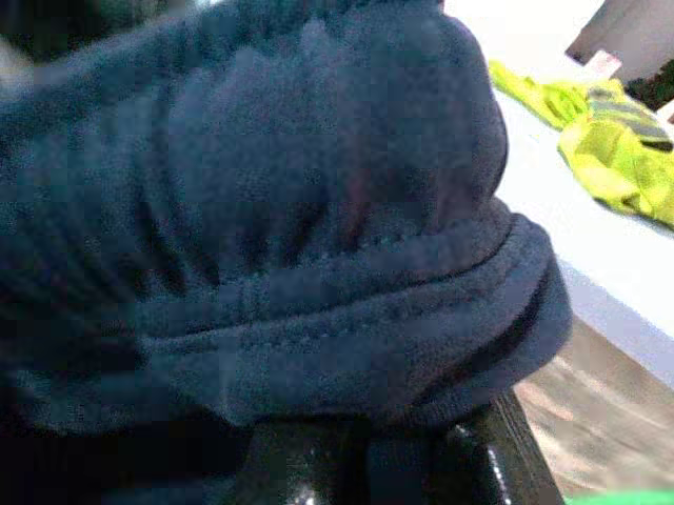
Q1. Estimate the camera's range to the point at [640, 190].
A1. 44.3 centimetres

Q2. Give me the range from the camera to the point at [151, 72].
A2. 6.3 centimetres

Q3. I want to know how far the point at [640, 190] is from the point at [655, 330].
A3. 18.9 centimetres

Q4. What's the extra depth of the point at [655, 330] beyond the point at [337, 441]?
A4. 26.4 centimetres

